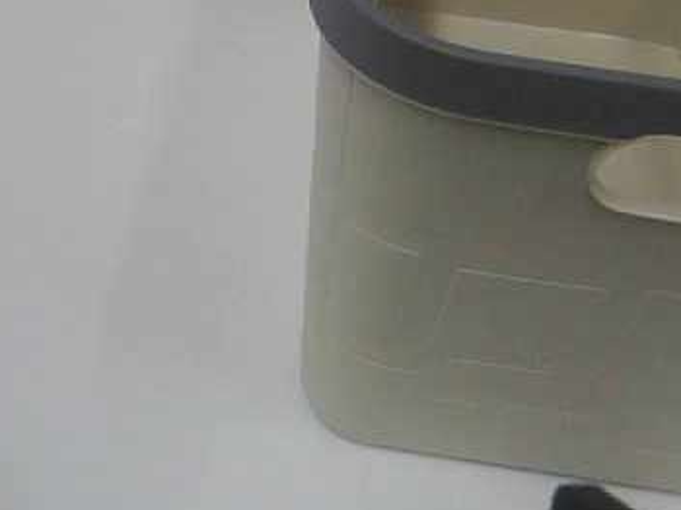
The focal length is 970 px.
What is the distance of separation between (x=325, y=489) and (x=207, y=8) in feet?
1.054

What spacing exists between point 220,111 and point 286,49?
68mm

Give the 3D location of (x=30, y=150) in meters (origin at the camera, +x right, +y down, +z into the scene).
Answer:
(-0.160, -0.054, 0.495)

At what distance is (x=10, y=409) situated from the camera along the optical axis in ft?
1.303

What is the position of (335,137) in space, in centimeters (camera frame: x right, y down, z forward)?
(-0.2, -3.5, 29.1)

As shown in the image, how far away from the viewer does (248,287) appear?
457mm

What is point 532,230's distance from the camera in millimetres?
287

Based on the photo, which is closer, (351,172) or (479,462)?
(351,172)

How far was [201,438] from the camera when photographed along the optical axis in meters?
0.402

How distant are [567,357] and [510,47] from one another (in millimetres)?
305

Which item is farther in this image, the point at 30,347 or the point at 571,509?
the point at 30,347

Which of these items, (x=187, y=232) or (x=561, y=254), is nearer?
(x=561, y=254)

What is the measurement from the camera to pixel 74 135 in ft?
1.663

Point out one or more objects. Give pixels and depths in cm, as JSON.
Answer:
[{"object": "beige basket", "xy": [574, 318], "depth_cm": 31.9}]

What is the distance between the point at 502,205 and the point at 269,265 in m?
0.205

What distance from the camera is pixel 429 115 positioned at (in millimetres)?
258

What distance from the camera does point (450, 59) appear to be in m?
0.242

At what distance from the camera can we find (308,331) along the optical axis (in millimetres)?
380
